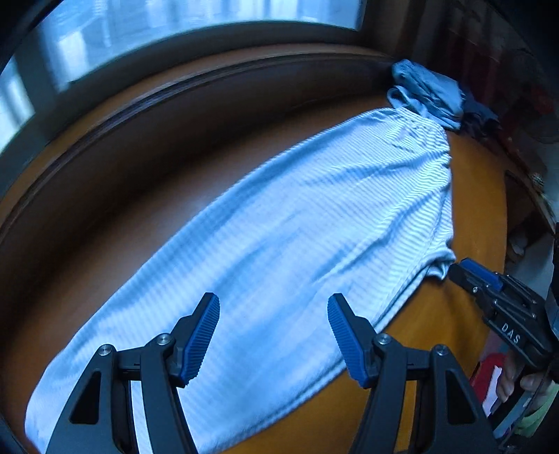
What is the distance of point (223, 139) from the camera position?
0.227m

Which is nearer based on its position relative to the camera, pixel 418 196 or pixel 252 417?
pixel 252 417

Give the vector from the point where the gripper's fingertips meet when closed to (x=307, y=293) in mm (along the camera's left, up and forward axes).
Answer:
(-22, -5, 18)

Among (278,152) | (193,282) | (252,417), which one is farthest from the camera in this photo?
(278,152)

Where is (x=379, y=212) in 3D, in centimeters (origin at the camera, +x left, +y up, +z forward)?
(-9.5, 2.2, 18.2)

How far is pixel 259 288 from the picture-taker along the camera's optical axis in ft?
0.492

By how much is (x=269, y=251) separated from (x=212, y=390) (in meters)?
0.111

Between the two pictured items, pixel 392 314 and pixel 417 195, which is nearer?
pixel 392 314

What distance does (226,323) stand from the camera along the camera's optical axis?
0.137 metres

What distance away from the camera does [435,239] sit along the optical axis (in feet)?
0.529

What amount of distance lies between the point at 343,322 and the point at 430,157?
27.5cm

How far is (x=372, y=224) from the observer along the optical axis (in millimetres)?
176

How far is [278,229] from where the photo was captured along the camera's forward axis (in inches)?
6.75

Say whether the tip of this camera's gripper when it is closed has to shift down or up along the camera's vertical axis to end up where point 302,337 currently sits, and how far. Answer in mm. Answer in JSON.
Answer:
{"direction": "down", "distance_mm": 33}

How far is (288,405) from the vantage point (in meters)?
0.110

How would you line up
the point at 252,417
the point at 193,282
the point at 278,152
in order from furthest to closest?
the point at 278,152
the point at 193,282
the point at 252,417

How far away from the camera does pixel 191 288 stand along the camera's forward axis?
145mm

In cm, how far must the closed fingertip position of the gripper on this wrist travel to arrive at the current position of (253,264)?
3.5

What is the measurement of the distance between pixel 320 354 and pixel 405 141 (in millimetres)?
289

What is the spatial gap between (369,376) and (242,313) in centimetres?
10.0

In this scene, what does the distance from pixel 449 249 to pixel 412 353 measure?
0.139 m

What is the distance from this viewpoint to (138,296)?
0.451 feet

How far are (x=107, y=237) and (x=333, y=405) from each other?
241 millimetres

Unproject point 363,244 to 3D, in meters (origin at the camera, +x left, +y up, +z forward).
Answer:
(-0.070, -0.006, 0.163)

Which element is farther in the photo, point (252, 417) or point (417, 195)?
point (417, 195)

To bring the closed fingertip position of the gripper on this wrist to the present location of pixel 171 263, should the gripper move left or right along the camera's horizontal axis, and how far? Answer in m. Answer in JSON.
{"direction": "left", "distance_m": 0.080}

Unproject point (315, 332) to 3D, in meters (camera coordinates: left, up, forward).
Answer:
(-0.027, -0.065, 0.135)
